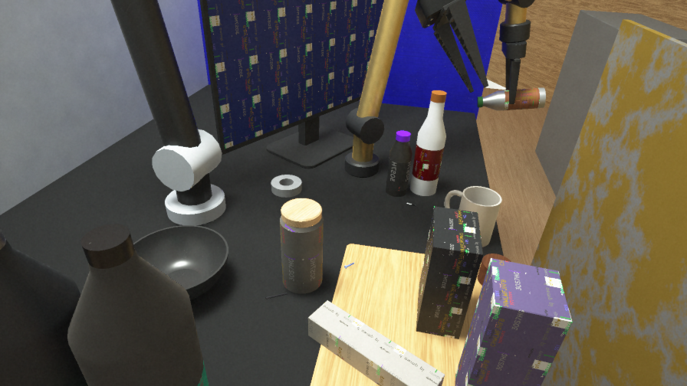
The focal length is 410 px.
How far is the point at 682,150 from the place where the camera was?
0.857 m

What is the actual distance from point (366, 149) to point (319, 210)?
396 millimetres

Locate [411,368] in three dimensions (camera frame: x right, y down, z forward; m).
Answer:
(0.085, 0.220, 0.515)

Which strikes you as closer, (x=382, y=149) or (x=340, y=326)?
(x=340, y=326)

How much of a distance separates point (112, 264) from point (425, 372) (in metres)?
0.388

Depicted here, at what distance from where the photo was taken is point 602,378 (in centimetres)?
103.8

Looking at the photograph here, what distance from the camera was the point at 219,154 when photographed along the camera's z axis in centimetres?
81.0

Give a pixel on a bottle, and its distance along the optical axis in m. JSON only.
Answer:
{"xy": [520, 103], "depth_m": 1.128}

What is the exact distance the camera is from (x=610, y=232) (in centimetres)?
109.8

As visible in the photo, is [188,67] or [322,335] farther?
[188,67]

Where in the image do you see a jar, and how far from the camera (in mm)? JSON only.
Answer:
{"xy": [301, 245], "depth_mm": 607}

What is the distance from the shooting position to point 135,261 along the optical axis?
29.7 centimetres

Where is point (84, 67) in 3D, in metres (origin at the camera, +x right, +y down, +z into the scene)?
(-0.604, -0.293, 0.964)

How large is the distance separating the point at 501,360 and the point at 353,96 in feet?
2.927

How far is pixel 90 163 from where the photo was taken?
3.278 feet

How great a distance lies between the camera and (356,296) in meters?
0.667

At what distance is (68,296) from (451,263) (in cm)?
41.3

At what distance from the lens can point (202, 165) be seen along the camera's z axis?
2.502 feet
